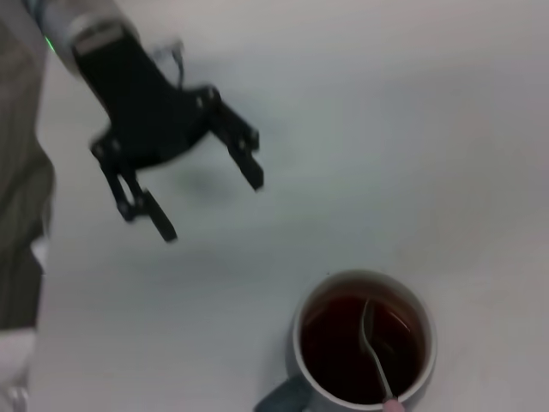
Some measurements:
Let me know the depth of point (x=227, y=189).
1. 201 mm 2. 422 mm 3. 96 mm
Answer: 2
Tell me if point (x=409, y=180) is farther away than point (x=501, y=387).
1. No 2. Yes
Answer: 2
How far off is point (x=227, y=189) from point (x=501, y=387)?
1. 418 mm 2. 715 mm 3. 143 mm 4. 244 mm
Answer: 4
Tell me the distance from the viewpoint to point (x=238, y=348).
1. 367 mm 2. 603 mm
Answer: 1
